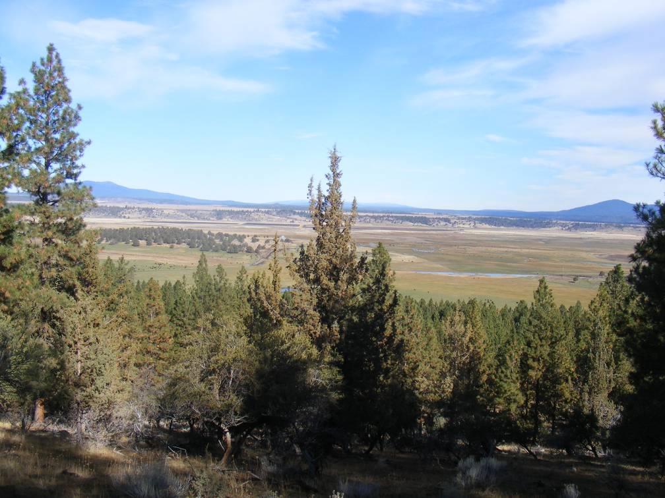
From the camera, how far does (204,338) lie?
12898mm

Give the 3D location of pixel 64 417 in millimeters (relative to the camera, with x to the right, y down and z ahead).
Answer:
(-9103, 5744, 16719)

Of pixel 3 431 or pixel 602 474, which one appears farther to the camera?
pixel 602 474

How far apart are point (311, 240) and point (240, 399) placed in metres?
8.73

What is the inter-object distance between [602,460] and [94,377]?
2407cm

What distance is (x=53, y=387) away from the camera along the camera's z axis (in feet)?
53.6

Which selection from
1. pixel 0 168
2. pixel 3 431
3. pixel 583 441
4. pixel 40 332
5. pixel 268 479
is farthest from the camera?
pixel 583 441

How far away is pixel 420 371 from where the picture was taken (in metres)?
30.4

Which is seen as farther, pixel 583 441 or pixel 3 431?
pixel 583 441

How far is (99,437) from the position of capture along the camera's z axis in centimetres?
1390

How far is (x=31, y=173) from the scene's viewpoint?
19.4m

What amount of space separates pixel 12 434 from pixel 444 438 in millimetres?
17826

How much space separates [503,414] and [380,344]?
1126 centimetres

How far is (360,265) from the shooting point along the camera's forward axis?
2045 cm

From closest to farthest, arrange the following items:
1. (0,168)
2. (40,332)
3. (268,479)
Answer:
(268,479) < (0,168) < (40,332)

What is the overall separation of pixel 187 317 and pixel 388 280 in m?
26.4

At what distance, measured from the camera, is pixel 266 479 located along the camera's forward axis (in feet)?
35.1

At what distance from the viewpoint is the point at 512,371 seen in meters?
30.0

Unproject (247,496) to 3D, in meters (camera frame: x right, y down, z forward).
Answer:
(-1.53, 4.48, 8.90)

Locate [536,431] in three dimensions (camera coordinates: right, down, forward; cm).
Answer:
(1289, 1152, 3109)

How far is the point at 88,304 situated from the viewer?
1791cm

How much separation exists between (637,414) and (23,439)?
15869 millimetres
